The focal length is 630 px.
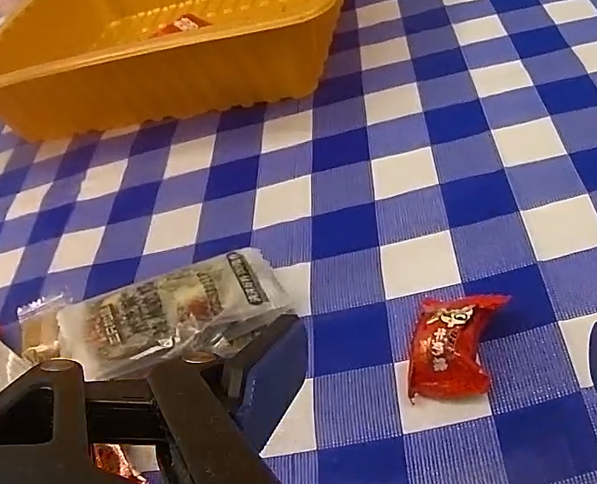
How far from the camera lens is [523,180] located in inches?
9.76

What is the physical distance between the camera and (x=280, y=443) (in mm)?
205

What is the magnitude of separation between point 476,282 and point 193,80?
19.5 cm

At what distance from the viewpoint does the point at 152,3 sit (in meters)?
0.499

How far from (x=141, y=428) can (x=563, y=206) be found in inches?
7.54

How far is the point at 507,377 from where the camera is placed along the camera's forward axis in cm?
19.1

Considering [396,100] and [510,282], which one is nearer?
[510,282]

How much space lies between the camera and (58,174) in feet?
1.238

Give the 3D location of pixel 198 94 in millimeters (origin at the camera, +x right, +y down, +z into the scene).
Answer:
(-57, -80, 350)

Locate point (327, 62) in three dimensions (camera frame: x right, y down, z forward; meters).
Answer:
(0.015, -0.104, 0.365)

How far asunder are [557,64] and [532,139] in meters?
0.061

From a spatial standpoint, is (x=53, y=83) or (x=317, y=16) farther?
(x=53, y=83)

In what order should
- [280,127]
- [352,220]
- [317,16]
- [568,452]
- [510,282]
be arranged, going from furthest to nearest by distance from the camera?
1. [280,127]
2. [317,16]
3. [352,220]
4. [510,282]
5. [568,452]

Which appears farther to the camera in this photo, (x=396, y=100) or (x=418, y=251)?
(x=396, y=100)

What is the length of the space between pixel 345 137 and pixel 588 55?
13.1 centimetres

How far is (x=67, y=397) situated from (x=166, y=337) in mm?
133

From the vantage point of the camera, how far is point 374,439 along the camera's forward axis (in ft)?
0.636

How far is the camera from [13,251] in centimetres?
33.7

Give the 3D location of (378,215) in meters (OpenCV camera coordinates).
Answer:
(0.033, -0.011, 0.263)

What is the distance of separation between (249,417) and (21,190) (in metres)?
0.329

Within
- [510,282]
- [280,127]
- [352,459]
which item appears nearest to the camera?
[352,459]

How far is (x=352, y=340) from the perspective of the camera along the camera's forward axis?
22.4cm

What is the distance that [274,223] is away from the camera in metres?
0.282
